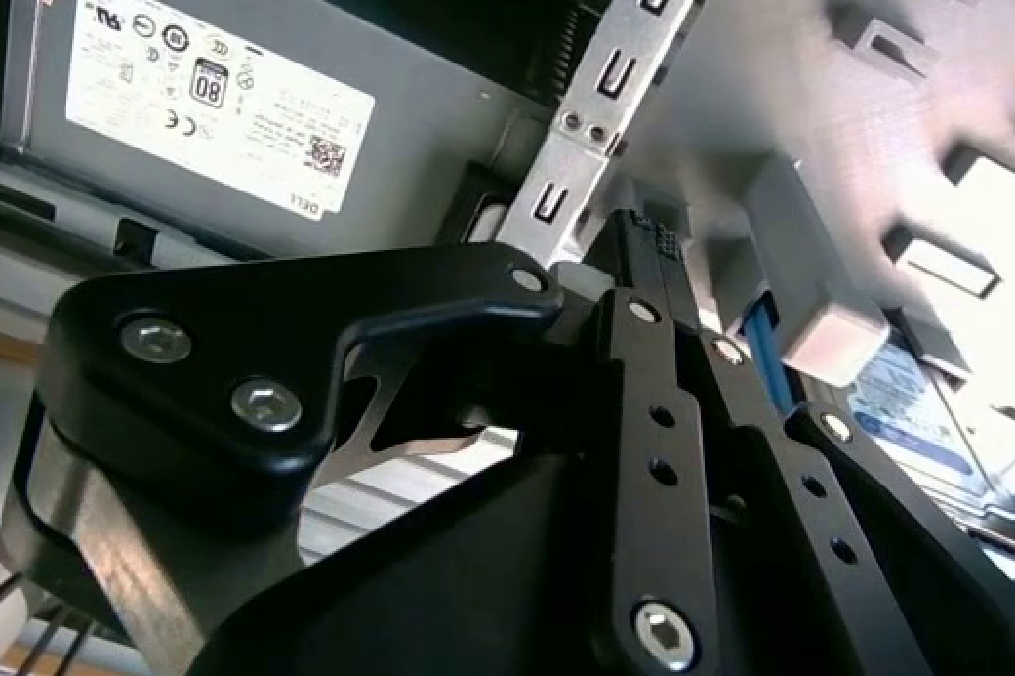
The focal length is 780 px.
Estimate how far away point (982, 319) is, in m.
0.415
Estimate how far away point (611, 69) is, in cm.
18.4
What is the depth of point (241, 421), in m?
0.072
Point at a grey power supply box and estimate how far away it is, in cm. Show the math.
Pixel: (252, 57)
Endpoints: (10, 40), (530, 81)
Size in the image = √((530 − 10)² + (81 − 40)²) = 522 px
True size ≈ 13.7 cm
Depth = focal length × true size ÷ size in the image = 780 × 13.7 ÷ 522 = 20.5 cm
